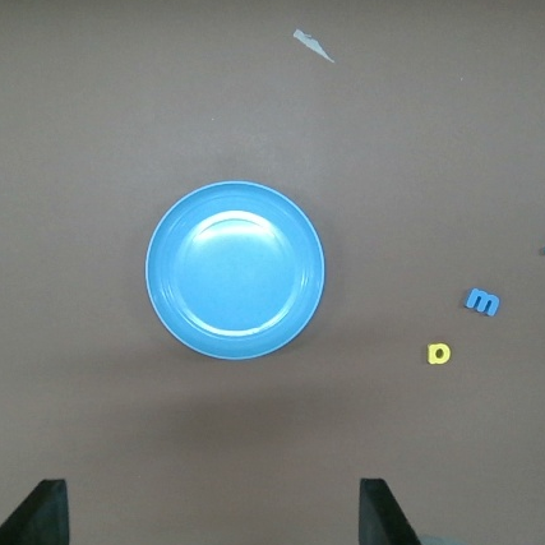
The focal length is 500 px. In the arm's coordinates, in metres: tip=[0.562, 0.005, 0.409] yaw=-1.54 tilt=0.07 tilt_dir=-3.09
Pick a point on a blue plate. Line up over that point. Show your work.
Blue plate: at (235, 259)
Where the gripper would land: (237, 302)
Error right in the picture ≈ 0.000 m
Error up in the picture ≈ 0.049 m
Picture right, in the arm's axes = (cos(yaw), sin(yaw)) = (cos(-1.54), sin(-1.54)) = (0.031, -1.000)
Picture up, in the arm's axes = (-sin(yaw), cos(yaw)) = (1.000, 0.031)
Move = error right · picture right + error up · picture up = 0.000 · (0.031, -1.000) + 0.049 · (1.000, 0.031) = (0.049, 0.002) m
New position = tip + move = (0.562, 0.005) + (0.049, 0.002) = (0.611, 0.007) m
Length of the move = √(0.049² + 0.002²) = 0.049 m
Lined up already (within 0.02 m)? 0.049 ≥ 0.02, so no
